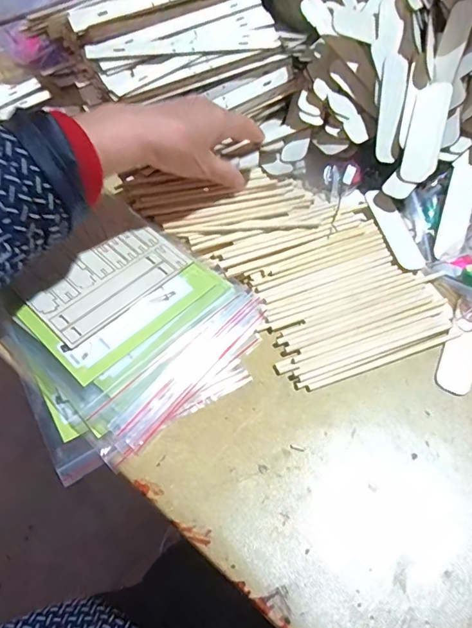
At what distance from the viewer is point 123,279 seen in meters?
0.389

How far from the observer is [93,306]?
372 mm

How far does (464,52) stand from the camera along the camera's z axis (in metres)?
0.466

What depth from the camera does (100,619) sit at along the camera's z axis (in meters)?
0.425

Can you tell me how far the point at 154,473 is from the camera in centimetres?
32.1

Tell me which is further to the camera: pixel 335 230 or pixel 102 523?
pixel 102 523

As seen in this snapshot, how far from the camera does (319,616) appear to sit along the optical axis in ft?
0.914

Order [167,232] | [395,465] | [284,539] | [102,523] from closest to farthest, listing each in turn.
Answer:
1. [284,539]
2. [395,465]
3. [167,232]
4. [102,523]

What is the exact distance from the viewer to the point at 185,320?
37.1 cm

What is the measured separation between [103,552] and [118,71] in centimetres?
85.7

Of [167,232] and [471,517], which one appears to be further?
[167,232]

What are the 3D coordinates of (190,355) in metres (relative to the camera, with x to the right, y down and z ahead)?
(-0.036, 0.033, 0.357)

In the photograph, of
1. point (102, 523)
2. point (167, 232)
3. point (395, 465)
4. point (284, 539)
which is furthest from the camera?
point (102, 523)

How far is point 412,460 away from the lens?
0.336 meters

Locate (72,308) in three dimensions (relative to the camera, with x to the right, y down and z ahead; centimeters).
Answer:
(-13.4, -0.4, 37.0)

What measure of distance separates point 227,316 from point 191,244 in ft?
0.311

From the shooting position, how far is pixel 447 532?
1.007 feet

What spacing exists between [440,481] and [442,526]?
0.103 ft

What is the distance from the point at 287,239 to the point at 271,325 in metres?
0.094

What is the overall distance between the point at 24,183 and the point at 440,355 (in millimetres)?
348

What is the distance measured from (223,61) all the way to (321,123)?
0.123 m

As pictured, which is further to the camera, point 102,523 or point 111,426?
point 102,523

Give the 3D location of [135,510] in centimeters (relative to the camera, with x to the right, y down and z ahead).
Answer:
(-20.8, 40.7, 93.0)
